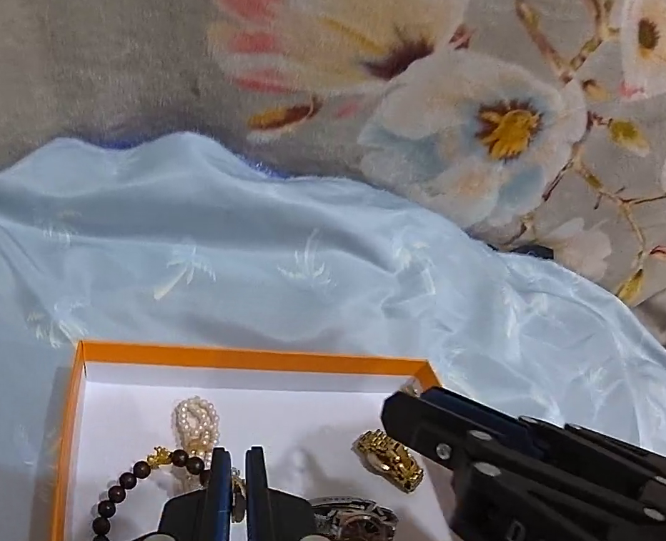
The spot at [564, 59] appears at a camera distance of 31.4 cm.
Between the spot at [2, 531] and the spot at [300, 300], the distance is 22.4 cm.
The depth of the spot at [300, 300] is 29.4 cm.
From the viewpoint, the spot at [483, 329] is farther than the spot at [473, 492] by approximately 23.8 cm.
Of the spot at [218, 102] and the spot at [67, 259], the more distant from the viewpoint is the spot at [218, 102].
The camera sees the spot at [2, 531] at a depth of 11.9 cm.
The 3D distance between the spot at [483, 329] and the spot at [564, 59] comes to 24.7 cm.
